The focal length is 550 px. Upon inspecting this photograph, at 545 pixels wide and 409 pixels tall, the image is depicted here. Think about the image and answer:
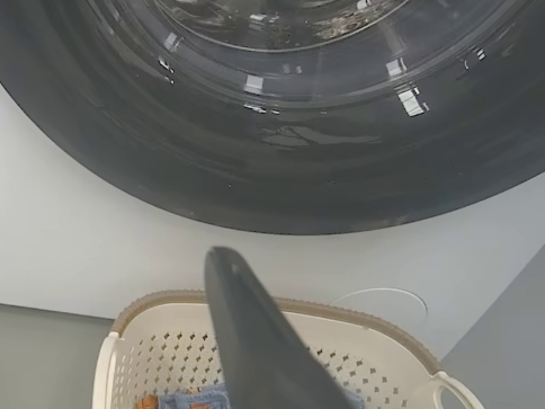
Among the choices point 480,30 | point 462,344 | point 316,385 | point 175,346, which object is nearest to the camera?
point 316,385

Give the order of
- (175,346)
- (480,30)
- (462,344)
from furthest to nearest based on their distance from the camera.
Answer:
1. (462,344)
2. (175,346)
3. (480,30)

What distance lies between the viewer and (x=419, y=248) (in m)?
0.543

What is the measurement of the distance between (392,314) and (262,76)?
11.49 inches

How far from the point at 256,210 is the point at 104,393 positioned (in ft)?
0.566

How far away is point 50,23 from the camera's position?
0.330m

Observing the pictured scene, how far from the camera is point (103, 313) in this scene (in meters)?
0.561

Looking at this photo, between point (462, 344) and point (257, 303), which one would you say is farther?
point (462, 344)

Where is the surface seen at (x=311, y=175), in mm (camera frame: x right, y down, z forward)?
(26, -21, 423)

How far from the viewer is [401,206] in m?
0.439

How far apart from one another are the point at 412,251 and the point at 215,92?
0.798 ft

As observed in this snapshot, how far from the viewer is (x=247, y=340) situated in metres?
0.090

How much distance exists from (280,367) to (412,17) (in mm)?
390

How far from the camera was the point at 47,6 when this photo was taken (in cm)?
32.5

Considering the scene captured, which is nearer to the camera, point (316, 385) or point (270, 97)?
point (316, 385)

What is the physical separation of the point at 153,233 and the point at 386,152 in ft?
0.665

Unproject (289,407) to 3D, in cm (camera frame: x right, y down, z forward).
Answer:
(0.2, 2.7, 8.1)

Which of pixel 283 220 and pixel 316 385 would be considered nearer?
pixel 316 385

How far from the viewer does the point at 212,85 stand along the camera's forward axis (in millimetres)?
406

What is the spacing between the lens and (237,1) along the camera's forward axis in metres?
0.409

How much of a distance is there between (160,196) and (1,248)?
0.584 ft

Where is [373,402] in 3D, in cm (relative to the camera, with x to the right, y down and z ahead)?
(8.4, 17.7, 55.5)

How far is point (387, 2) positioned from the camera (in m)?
0.429
